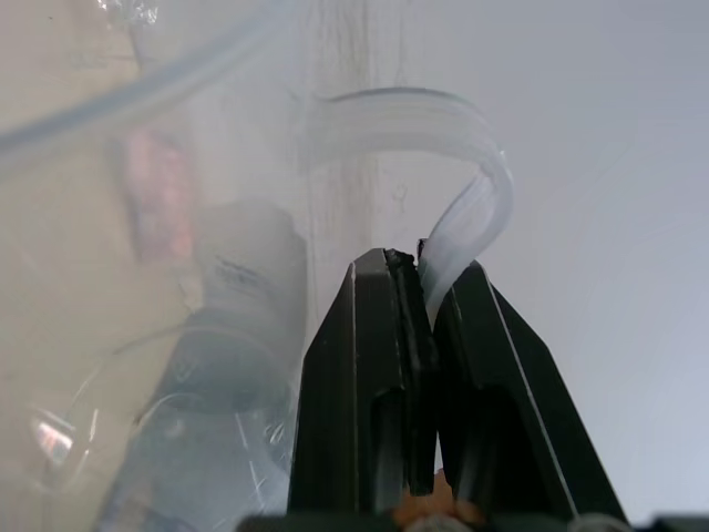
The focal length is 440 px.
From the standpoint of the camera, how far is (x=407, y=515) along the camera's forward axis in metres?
0.06

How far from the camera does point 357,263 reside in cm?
7.4

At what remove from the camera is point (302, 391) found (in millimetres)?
61

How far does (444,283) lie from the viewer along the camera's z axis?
69 mm

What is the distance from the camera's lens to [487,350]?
62 mm

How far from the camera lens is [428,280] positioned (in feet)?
0.24

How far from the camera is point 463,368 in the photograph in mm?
61

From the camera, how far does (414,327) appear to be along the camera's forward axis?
66 mm
